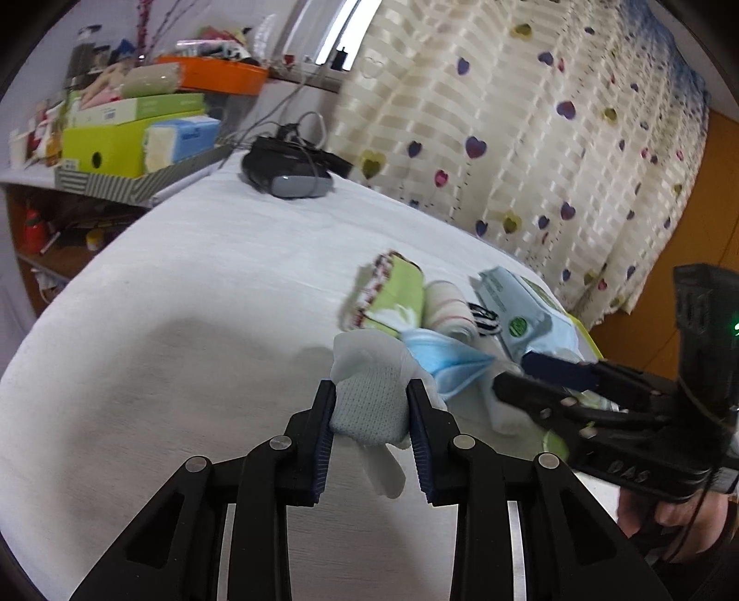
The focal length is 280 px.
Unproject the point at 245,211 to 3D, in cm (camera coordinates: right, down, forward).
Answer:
(-14.9, -12.3, 30.6)

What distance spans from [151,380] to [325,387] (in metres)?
0.113

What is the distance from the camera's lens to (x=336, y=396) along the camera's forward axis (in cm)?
10.4

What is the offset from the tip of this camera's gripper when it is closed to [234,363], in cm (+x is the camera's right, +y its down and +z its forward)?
(-8.5, -0.4, 3.5)

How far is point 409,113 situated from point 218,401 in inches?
27.18

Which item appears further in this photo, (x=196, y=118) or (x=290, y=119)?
(x=290, y=119)

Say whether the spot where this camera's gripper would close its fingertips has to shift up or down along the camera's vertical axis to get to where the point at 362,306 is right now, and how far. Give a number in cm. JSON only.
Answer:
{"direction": "up", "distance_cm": 4.0}

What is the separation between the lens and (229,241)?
254 mm

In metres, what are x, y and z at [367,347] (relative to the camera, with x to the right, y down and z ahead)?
(-0.001, 0.014, 0.122)

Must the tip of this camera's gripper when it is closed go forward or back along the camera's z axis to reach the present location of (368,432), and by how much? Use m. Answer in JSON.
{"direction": "back", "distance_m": 0.040}

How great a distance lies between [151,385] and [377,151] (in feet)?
2.171

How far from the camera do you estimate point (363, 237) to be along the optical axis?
14.54 inches

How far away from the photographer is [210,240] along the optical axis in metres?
0.243

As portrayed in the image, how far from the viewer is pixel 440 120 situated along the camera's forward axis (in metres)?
0.572

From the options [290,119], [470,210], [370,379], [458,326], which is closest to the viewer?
[370,379]

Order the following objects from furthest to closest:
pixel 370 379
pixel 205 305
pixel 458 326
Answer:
pixel 458 326 → pixel 205 305 → pixel 370 379

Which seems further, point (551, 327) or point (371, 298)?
point (551, 327)

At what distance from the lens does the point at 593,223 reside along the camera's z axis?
0.746 meters

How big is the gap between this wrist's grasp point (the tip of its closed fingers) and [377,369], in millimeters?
24

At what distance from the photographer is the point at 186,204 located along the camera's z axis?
272 millimetres

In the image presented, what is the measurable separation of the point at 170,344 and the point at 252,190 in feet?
0.945

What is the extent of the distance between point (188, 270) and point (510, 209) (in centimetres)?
85.5

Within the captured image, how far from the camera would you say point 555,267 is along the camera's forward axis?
88.9 cm

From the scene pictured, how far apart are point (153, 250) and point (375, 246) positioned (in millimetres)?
265

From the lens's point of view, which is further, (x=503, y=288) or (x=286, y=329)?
(x=503, y=288)

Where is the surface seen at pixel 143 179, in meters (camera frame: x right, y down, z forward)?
(-0.283, -0.170, 0.244)

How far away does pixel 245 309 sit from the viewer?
0.662 ft
